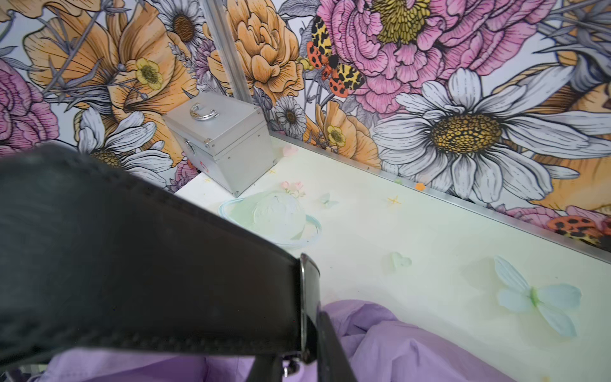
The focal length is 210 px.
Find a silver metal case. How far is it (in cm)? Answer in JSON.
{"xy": [217, 126], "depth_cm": 48.3}
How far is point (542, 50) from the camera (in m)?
0.274
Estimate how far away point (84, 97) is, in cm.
45.8
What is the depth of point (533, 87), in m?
0.299
